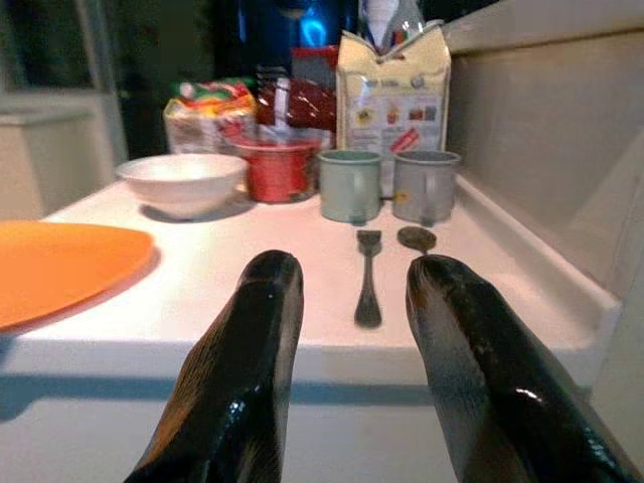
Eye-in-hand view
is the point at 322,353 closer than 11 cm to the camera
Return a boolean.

False

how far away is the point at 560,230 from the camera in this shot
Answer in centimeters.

32 cm

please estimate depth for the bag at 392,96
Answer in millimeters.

534 mm

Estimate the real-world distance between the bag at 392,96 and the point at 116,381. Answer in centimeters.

45 cm

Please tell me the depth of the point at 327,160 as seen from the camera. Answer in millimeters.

492 mm

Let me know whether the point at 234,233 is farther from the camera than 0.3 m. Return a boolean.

True

